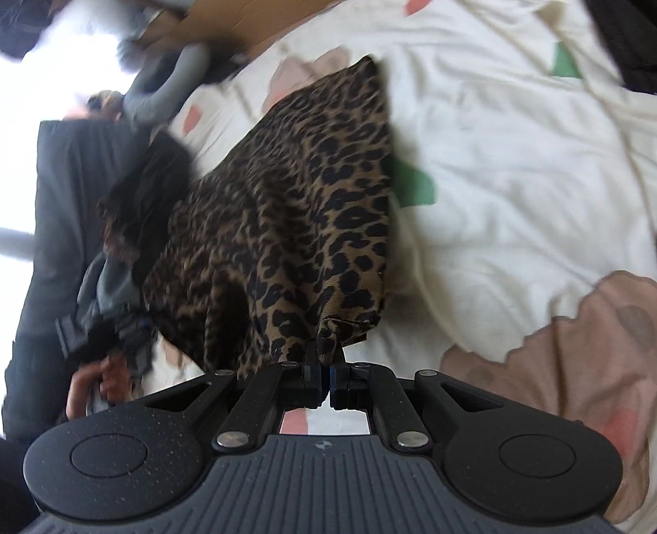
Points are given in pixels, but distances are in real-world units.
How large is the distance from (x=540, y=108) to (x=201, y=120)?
0.650 m

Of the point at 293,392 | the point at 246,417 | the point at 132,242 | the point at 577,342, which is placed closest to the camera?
the point at 246,417

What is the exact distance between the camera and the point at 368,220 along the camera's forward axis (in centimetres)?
22.2

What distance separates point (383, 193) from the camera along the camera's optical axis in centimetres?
23.3

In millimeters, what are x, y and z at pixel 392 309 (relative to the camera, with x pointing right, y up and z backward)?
(52, -26, -232)

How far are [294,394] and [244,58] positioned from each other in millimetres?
821

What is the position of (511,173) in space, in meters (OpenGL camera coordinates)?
(0.131, 0.071, -0.178)

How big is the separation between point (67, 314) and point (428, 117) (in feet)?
3.136

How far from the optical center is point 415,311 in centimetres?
21.8

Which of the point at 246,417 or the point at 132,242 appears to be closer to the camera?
the point at 246,417

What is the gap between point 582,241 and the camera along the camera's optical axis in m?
0.136

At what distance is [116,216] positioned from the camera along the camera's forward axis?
1.879 ft

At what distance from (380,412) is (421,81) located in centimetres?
29.4

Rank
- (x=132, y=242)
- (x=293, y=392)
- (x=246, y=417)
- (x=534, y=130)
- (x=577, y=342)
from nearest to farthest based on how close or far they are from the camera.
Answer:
(x=246, y=417) < (x=293, y=392) < (x=577, y=342) < (x=534, y=130) < (x=132, y=242)

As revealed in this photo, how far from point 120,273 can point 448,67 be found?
0.692 metres

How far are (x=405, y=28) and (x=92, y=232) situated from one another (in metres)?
0.865

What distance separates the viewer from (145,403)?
0.209ft

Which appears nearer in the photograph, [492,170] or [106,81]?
[492,170]

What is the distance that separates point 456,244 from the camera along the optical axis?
0.200 meters

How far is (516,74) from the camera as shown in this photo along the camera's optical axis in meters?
0.174

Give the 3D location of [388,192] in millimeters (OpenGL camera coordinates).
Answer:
(50, 66, -235)

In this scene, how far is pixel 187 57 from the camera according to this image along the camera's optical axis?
1.890 feet

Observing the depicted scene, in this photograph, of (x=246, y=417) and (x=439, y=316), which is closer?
(x=246, y=417)
